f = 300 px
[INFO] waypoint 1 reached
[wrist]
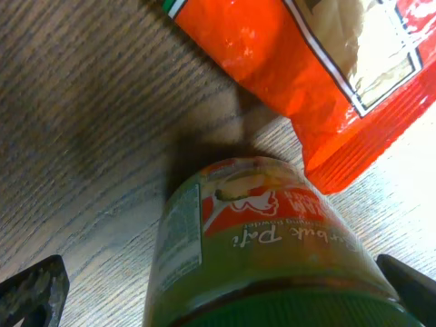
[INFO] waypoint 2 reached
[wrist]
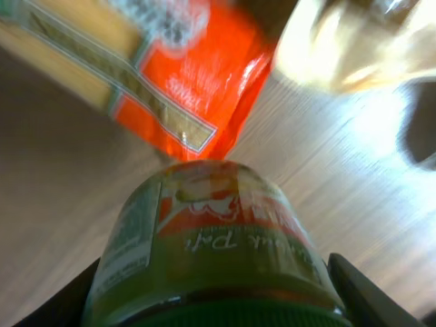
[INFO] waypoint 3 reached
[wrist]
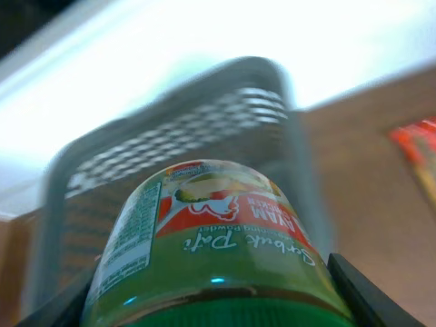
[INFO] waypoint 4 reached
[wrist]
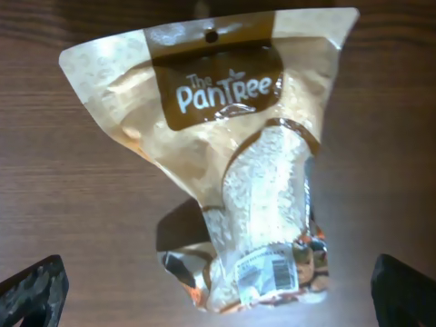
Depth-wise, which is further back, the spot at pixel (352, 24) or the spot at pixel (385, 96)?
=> The spot at pixel (385, 96).
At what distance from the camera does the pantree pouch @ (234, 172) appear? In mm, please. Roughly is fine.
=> Around 174 mm.
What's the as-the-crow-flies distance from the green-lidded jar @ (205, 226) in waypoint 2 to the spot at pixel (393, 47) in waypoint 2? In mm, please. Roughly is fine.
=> Around 141 mm.
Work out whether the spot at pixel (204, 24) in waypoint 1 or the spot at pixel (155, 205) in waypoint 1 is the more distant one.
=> The spot at pixel (155, 205) in waypoint 1.
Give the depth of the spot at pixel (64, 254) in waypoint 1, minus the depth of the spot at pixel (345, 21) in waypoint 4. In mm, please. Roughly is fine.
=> -38 mm.
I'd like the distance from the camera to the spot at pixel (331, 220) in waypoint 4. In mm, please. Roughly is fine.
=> Around 231 mm.
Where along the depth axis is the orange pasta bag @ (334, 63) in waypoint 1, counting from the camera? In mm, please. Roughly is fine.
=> Around 66 mm.
